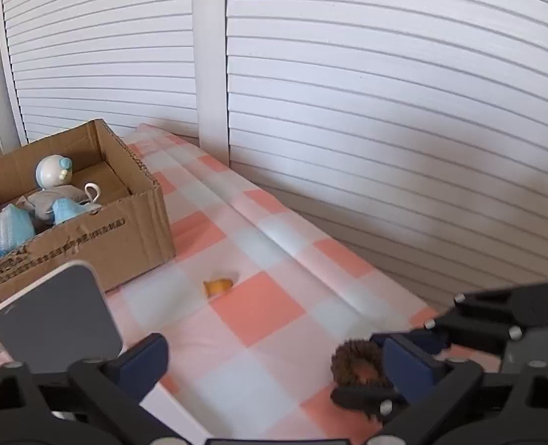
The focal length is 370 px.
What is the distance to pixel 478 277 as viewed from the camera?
0.411m

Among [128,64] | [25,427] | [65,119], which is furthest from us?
[65,119]

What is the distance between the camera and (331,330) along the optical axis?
0.853 feet

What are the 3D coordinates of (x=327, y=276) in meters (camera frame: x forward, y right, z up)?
(0.305, 0.044, -0.045)

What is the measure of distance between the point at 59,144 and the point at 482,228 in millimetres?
532

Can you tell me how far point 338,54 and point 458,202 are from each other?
8.28 inches

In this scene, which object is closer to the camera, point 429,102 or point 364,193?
point 429,102

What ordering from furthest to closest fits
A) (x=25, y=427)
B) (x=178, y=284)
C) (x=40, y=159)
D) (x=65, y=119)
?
(x=65, y=119) > (x=40, y=159) > (x=178, y=284) > (x=25, y=427)

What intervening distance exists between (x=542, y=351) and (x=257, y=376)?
17.7cm

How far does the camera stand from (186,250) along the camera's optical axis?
13.16 inches

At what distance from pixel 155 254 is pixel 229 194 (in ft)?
0.427

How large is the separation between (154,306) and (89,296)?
0.380 ft

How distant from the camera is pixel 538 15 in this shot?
0.234 metres

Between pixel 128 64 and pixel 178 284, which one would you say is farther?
pixel 128 64

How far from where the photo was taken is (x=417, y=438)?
5.8cm

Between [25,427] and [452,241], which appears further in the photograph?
[452,241]

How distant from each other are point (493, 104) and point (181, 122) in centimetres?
45.0

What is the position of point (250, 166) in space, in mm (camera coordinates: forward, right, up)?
(504, -32, 77)

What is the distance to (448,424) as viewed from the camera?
0.212ft

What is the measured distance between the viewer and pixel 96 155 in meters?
0.458

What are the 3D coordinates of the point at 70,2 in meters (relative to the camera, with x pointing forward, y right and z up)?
(0.536, -0.387, 0.432)

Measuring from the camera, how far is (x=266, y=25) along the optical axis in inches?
15.00

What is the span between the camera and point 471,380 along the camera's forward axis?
0.076 meters
